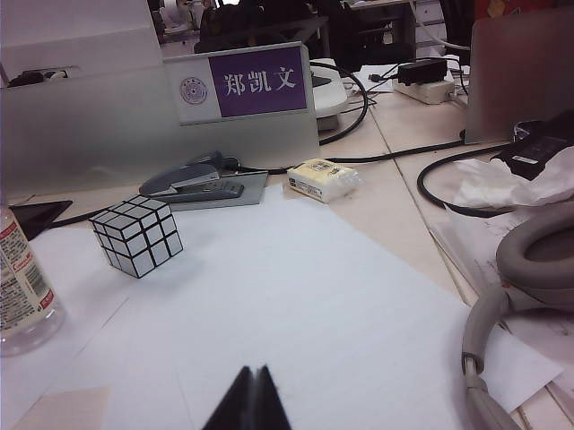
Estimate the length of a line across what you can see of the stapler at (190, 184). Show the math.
Actual span ≈ 5.3 cm
Edge pixels: (188, 161), (192, 201)
Apparent span = √((192 − 188)² + (201 − 161)²) = 40 px
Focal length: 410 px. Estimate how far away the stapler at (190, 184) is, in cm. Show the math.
Depth = focal length × actual span ÷ apparent span = 410 × 5.3 ÷ 40 = 54.3 cm
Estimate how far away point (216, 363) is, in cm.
30.0
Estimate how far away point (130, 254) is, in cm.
39.5
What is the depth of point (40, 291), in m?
0.340
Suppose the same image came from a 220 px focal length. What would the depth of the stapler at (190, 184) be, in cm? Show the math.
Depth = focal length × actual span ÷ apparent span = 220 × 5.3 ÷ 40 = 29.1 cm
